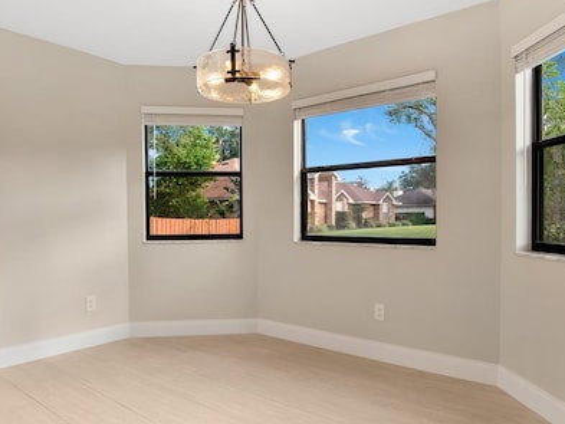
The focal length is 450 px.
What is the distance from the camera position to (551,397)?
8.33 ft

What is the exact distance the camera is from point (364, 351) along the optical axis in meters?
3.66

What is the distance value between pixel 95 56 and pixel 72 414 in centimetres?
295

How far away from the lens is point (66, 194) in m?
3.77

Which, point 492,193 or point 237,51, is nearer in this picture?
point 237,51

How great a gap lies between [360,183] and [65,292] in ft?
8.67

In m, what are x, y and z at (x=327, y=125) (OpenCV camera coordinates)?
(0.39, -0.76, 4.03)

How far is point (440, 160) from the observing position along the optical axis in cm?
334

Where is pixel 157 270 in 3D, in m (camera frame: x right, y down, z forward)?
(-1.18, 0.56, 4.22)

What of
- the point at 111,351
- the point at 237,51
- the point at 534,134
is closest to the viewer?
the point at 237,51

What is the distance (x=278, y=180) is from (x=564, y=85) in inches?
89.8

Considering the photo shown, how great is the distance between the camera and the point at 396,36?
3530 millimetres

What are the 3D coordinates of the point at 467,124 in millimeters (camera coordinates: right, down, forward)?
(1271, -601, 3196)

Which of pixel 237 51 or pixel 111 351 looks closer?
pixel 237 51

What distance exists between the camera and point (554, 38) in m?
2.54

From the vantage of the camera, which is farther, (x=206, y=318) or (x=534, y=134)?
(x=206, y=318)

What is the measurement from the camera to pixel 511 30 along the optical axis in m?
2.94

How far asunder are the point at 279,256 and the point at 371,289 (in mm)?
953

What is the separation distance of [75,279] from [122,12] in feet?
7.15

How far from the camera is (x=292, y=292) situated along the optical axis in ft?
13.5

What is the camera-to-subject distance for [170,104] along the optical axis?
4.24 metres

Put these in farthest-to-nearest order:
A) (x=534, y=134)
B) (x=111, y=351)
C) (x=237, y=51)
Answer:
(x=111, y=351), (x=534, y=134), (x=237, y=51)

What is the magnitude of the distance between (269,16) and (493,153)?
1.80 meters
